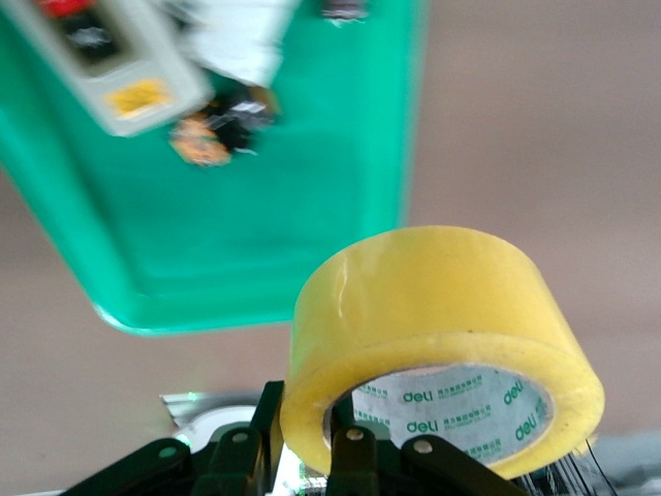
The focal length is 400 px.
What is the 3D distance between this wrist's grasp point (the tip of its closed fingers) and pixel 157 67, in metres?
0.185

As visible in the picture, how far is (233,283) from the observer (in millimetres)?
380

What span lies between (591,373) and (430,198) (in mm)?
244

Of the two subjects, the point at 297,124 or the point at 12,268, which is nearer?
the point at 297,124

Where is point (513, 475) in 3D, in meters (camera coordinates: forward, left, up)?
(0.157, -0.071, -0.088)

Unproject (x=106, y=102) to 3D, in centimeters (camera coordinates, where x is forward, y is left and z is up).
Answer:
(21.4, 12.2, 8.1)

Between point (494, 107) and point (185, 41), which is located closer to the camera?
point (185, 41)

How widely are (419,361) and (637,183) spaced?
36.6cm

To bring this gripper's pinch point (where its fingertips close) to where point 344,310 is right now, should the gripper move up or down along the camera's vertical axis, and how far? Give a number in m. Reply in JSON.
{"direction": "up", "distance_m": 0.045}

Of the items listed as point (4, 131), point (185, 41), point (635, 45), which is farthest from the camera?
point (635, 45)

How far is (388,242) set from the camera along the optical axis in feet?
0.423

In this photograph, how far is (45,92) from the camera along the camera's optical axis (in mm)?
253

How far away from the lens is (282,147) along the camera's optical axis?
0.971ft

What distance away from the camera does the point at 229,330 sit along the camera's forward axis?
1.417 ft

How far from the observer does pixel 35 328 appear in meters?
0.398

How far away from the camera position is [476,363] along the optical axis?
4.21 inches

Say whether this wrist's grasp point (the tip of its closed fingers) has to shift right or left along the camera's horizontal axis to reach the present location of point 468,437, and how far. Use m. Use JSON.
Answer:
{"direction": "right", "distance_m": 0.066}

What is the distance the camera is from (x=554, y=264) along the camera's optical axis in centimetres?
41.7

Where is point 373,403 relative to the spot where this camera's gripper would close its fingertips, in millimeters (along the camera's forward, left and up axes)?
(14, -28, -5)

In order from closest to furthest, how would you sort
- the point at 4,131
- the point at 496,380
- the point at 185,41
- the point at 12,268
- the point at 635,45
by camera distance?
the point at 496,380 < the point at 185,41 < the point at 4,131 < the point at 635,45 < the point at 12,268

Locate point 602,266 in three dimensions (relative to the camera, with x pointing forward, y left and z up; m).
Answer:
(0.428, -0.290, -0.015)

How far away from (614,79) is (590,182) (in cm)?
9.1

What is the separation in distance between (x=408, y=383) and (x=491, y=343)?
9.3 cm

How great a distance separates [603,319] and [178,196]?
51.0 cm

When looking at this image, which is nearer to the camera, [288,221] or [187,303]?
[288,221]

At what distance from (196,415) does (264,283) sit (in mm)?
279

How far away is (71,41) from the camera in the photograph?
0.192 m
